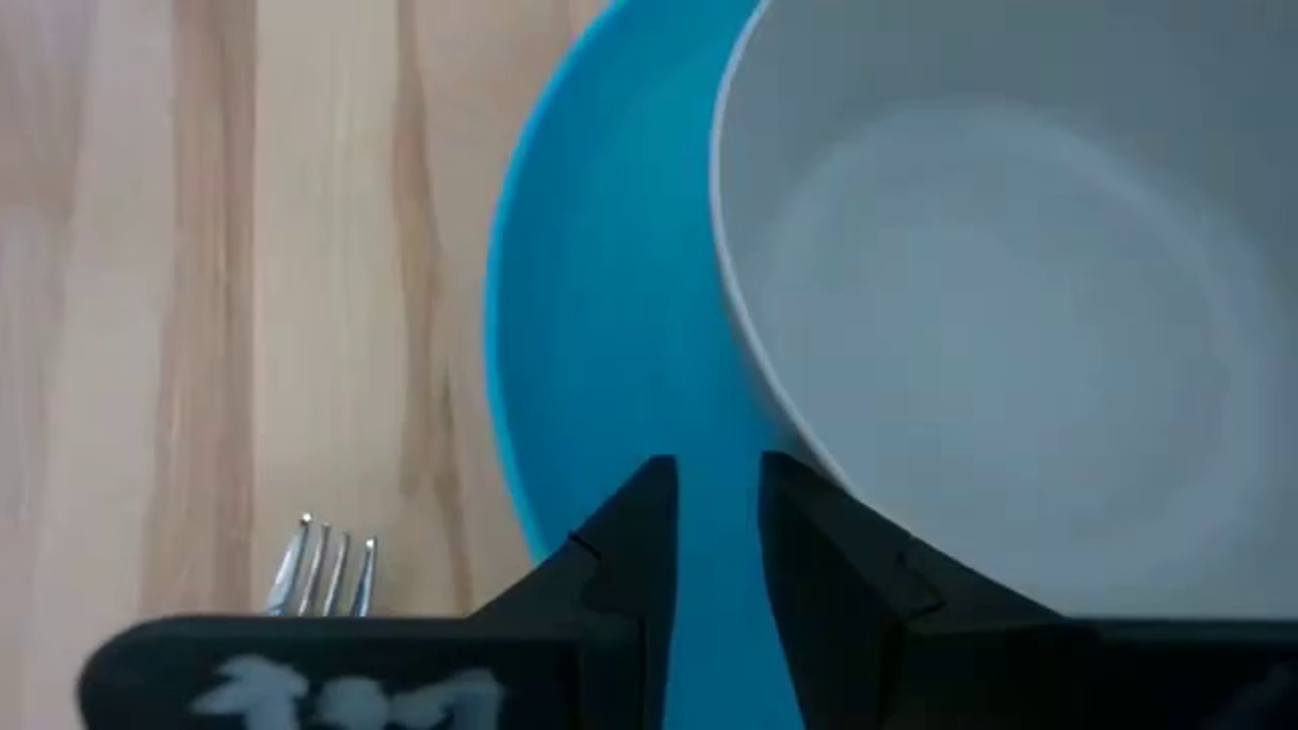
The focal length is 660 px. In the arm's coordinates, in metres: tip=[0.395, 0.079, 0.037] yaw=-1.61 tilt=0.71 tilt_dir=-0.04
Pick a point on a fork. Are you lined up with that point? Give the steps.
Fork: at (295, 595)
Going straight down, the gripper lands at: (704, 503)
Gap right in the image: about -0.085 m
Gap up in the image: about -0.018 m
Image right, in the arm's axes = (cos(yaw), sin(yaw)) = (cos(-1.61), sin(-1.61)) = (-0.039, -0.999)
Image up, in the arm's axes = (-sin(yaw), cos(yaw)) = (0.999, -0.039)
Move = gap right * image right + gap up * image up = -0.085 * (-0.039, -0.999) + (-0.018) * (0.999, -0.039) = (-0.015, 0.086) m
Target = tip + move = (0.395, 0.079) + (-0.015, 0.086) = (0.380, 0.165) m
Distance to move = sqrt((-0.015)^2 + 0.086^2) = 0.087 m
Lined up (within 0.02 m)? 0.087 >= 0.02, so no
